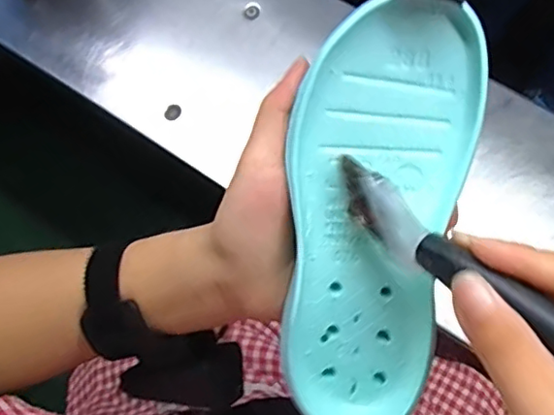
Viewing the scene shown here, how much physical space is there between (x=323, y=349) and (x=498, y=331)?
10.1 cm

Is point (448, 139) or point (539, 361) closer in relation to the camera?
point (539, 361)

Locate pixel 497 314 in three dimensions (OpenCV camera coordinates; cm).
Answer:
(7.2, 3.5, 19.3)

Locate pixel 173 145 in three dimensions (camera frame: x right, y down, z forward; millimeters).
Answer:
(-110, -66, 637)

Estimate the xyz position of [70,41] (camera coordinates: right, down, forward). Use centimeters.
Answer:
(-22.4, -18.1, 65.4)

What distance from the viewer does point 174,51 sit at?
2.094ft

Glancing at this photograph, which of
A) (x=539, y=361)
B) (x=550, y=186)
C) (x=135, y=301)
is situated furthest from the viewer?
(x=550, y=186)

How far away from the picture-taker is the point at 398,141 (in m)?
0.264

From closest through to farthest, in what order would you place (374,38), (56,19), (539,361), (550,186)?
(539,361)
(374,38)
(550,186)
(56,19)

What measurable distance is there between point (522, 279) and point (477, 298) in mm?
17

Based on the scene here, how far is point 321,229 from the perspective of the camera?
0.266 meters

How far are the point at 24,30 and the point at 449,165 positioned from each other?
0.562 metres

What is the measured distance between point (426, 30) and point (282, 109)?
70 millimetres

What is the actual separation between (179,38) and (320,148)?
1.395ft

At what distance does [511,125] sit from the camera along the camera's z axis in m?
0.563

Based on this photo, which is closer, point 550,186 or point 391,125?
point 391,125

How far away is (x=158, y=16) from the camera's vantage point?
64.5 cm

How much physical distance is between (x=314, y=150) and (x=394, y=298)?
0.077 m

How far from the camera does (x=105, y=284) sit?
0.997 feet

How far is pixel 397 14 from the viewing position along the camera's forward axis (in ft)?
0.792

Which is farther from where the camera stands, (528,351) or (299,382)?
(299,382)

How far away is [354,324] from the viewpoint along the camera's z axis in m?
0.273

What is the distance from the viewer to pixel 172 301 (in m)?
0.293
